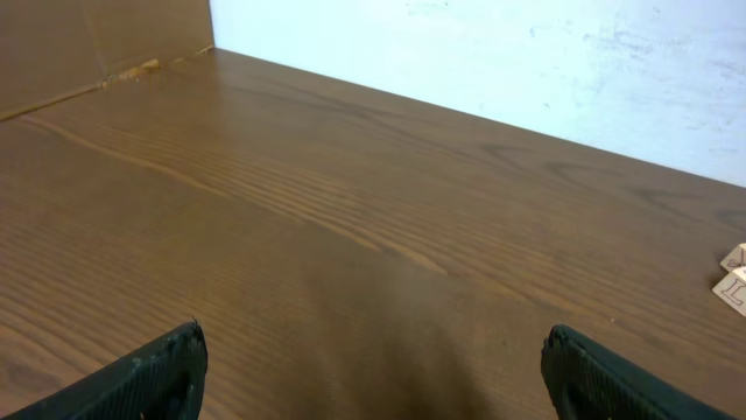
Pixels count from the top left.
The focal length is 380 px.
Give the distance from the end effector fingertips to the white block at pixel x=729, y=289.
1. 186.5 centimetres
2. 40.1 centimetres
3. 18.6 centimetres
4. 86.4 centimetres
2
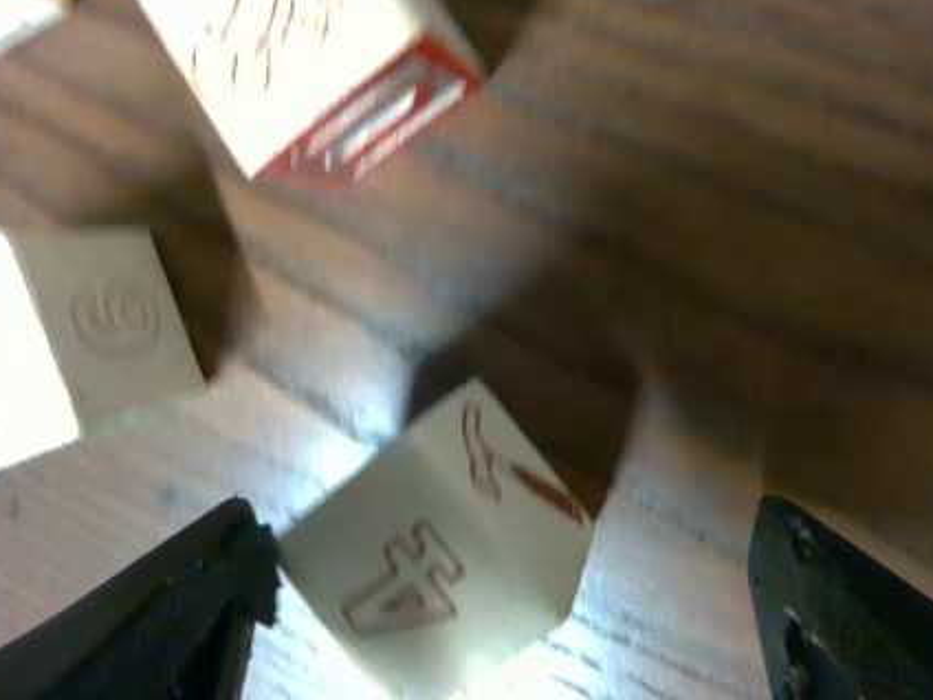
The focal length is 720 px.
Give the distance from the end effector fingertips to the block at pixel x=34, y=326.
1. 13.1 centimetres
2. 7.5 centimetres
2
